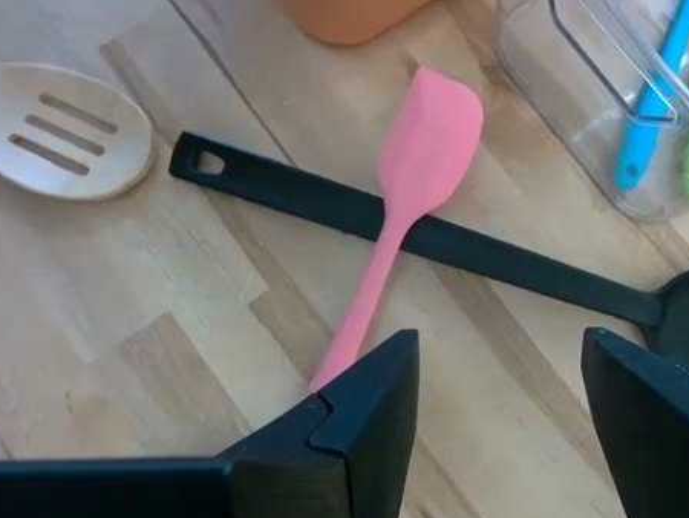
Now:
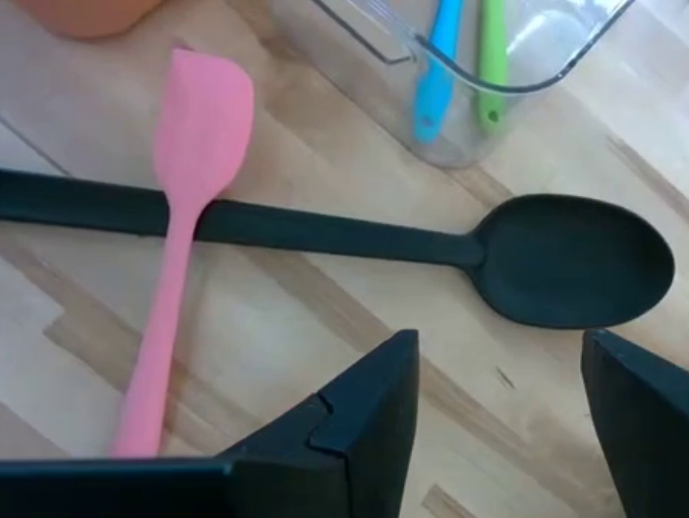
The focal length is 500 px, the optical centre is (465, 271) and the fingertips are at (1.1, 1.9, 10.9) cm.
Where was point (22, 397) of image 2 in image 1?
[221, 361]
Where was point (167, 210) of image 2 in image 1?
[382, 217]
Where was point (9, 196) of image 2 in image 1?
[247, 177]
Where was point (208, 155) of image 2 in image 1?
[432, 174]
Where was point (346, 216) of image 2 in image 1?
[538, 253]
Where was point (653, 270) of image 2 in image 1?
out of view
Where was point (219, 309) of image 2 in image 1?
[401, 318]
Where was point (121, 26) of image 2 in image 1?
[365, 37]
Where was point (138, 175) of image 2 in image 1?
[355, 176]
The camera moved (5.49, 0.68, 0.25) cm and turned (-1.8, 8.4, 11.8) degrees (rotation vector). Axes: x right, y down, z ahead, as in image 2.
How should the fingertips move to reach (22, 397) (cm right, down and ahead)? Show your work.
In image 1: (221, 361)
Lens distortion: small
Without the rotation = (221, 361) rotated by (1.8, -8.4, -11.8) degrees = (150, 411)
Shift in x = 150 - 22 = 128 px
Pixels from centre = 150 - 465 = -315 px
Depth = (focal length * move right - pixels from centre * move ahead) / shift = (500 * 5.49 - (-315) * 0.25) / 128 = (2745 - (-78.75)) / 128 = 2823.75 / 128 = 22.1 cm
Right of the camera: about -19.9 cm
Down from the camera: about 5.6 cm
Offset = (right, down, depth) - fingertips = (-19.9, 5.6, 22.1) - (1.1, 1.9, 10.9) = (-21.0, 3.7, 11.2) cm
Between the fingers? no
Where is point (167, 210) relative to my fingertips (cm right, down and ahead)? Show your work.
In image 1: (382, 217)
Lens distortion: small
Without the rotation = (382, 217) rotated by (1.8, -8.4, -11.8) degrees = (293, 225)
Shift in x = 293 - 167 = 126 px
Pixels from centre = 293 - 465 = -172 px
Depth = (focal length * move right - pixels from centre * move ahead) / shift = (500 * 5.49 - (-172) * 0.25) / 126 = (2745 - (-43)) / 126 = 2788 / 126 = 22.1 cm
Right of the camera = (x - centre x) * depth / focal length = (167 - 465) * 22.1 / 500 = -13.2 cm
Down from the camera = (y - centre y) * depth / focal length = (210 - 271) * 22.1 / 500 = -2.7 cm
Offset = (right, down, depth) - fingertips = (-13.2, -2.7, 22.1) - (1.1, 1.9, 10.9) = (-14.3, -4.6, 11.2) cm
Between the fingers? no
